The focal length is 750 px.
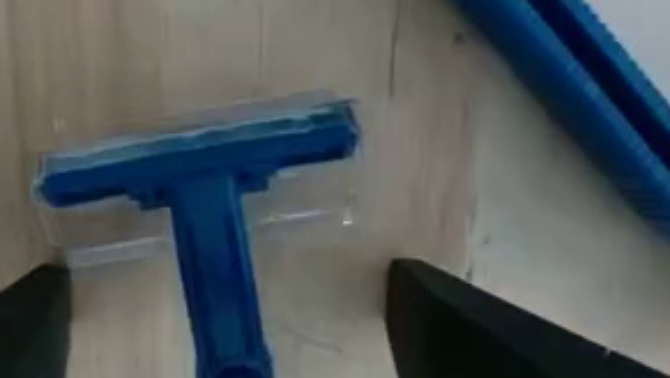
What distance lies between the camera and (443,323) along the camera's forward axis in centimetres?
9.7

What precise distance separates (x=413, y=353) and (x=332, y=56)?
4.2 centimetres

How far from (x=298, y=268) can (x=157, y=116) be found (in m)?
0.03

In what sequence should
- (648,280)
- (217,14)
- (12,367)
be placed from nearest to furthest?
(12,367), (217,14), (648,280)

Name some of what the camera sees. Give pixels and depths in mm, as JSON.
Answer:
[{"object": "blue razor", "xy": [212, 263], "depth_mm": 89}]

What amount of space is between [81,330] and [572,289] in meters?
0.07

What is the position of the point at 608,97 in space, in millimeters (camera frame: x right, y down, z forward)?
(33, -11, 101)

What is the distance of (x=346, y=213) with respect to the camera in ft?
0.34

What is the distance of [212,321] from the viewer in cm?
8.9

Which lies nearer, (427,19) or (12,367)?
(12,367)

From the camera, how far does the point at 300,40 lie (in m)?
0.10

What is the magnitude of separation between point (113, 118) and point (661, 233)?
0.08m

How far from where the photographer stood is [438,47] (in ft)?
0.33

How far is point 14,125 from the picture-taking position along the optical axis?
9.2 cm

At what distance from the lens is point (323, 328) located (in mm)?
109

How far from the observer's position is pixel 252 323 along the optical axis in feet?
0.30

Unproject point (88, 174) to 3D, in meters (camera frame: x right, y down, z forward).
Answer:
(-0.029, -0.002, 0.086)

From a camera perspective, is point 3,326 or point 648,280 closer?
point 3,326
